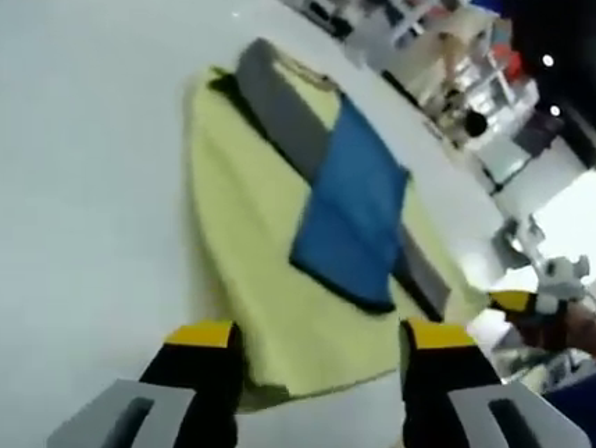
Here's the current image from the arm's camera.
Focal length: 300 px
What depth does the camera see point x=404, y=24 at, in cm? 202.2cm
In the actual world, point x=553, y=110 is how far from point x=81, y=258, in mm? 6560mm
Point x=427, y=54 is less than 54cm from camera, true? no
